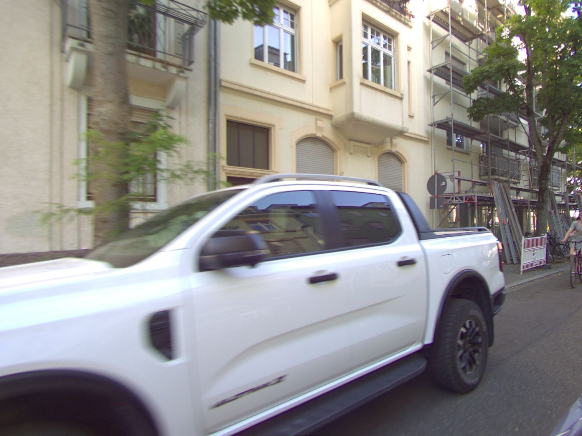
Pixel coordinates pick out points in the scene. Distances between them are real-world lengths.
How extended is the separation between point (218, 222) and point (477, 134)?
16.1 meters

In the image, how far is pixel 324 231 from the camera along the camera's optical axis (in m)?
2.40

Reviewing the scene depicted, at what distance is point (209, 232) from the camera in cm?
187

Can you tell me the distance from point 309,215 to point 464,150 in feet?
49.7

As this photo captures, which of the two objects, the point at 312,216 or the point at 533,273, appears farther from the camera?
the point at 533,273

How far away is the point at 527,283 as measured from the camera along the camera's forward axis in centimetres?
886

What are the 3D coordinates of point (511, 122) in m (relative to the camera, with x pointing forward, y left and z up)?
(17.78, -11.11, 4.61)

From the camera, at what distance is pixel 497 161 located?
629 inches

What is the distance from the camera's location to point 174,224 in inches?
79.7

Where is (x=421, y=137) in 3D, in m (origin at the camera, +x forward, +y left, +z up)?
(13.42, -4.94, 2.90)

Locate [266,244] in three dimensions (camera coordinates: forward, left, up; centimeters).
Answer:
(319, 22, -23)

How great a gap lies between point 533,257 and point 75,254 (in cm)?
1225

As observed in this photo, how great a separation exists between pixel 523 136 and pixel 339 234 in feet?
72.5

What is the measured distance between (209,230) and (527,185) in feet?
63.5

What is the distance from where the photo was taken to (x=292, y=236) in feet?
9.27

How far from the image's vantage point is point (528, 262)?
10.6 m

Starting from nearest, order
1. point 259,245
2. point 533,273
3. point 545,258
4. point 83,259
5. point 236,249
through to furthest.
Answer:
point 83,259 → point 259,245 → point 236,249 → point 533,273 → point 545,258

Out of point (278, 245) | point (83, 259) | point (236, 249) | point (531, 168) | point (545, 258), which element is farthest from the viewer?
point (531, 168)

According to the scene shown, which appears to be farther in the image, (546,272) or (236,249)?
(546,272)

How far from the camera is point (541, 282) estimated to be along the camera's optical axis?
904 centimetres

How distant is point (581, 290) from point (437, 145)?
7.75m

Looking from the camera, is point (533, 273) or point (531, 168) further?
point (531, 168)

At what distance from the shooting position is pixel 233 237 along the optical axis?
356 cm
